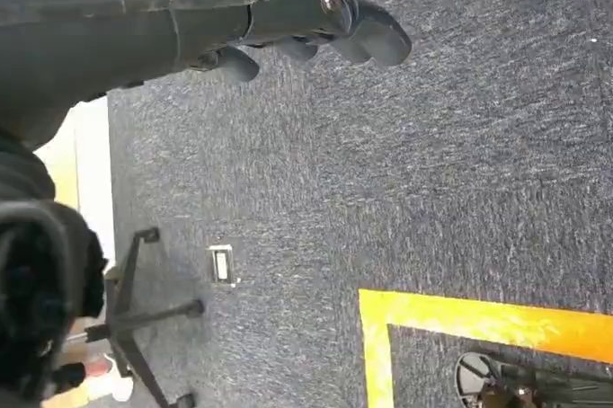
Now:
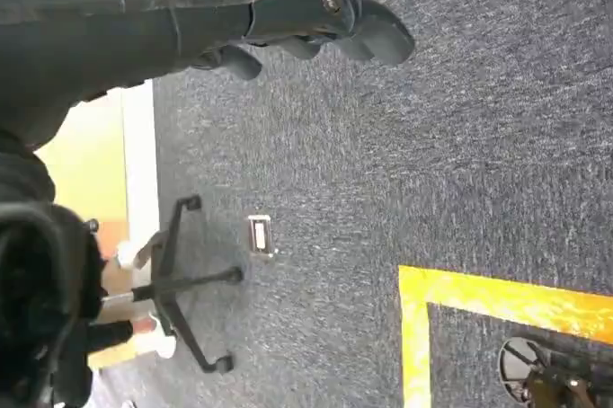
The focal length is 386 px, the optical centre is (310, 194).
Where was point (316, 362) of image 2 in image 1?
[282, 392]
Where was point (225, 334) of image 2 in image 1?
[186, 371]
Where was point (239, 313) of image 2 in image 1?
[201, 347]
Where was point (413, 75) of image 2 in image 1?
[365, 108]
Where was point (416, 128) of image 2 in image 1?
[370, 158]
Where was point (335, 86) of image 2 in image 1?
[293, 118]
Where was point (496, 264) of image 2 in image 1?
[448, 284]
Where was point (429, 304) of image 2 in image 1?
[389, 325]
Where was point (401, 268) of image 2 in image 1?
[361, 292]
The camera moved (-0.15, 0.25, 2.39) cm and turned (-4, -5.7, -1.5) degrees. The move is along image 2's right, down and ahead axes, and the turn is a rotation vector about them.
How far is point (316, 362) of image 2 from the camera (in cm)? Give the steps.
Same point in image 1: (282, 392)
Lens distortion: small
Corrected for the turn = (282, 392) rotated by (4, 5.7, 1.5) degrees = (316, 358)
Disparity in y = 358 - 362 = -4 px, too small to triangulate
Depth by eye ~ 102.6 cm
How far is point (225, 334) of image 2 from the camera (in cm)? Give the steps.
Same point in image 1: (186, 371)
Lens distortion: small
Corrected for the turn = (186, 371) rotated by (4, 5.7, 1.5) degrees = (226, 333)
Disparity in x = 226 - 225 = 1 px, too small to triangulate
Depth by eye ~ 130.7 cm
